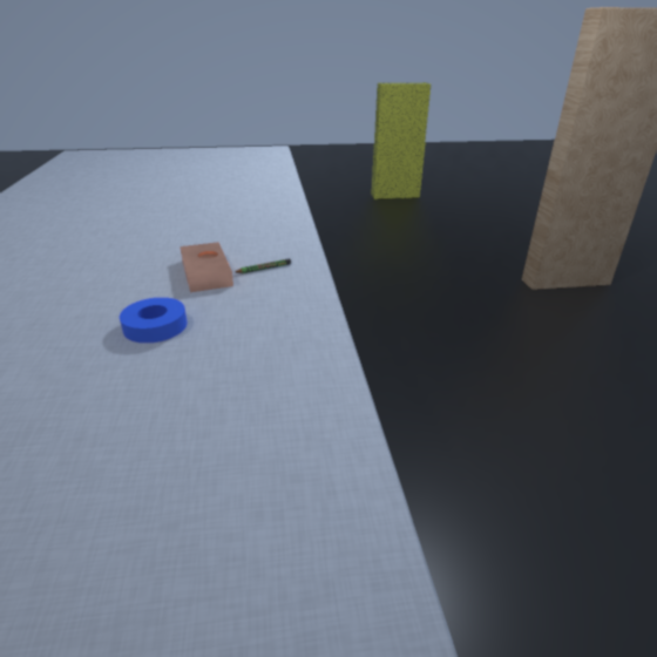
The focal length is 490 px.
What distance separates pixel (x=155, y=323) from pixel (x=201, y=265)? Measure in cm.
14

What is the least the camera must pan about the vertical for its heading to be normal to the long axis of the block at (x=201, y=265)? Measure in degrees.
70

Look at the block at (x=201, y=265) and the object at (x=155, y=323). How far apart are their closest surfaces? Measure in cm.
5

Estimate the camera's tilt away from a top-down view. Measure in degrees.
59

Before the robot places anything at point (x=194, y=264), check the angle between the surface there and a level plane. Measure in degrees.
1

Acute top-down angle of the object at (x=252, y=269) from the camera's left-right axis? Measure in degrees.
27

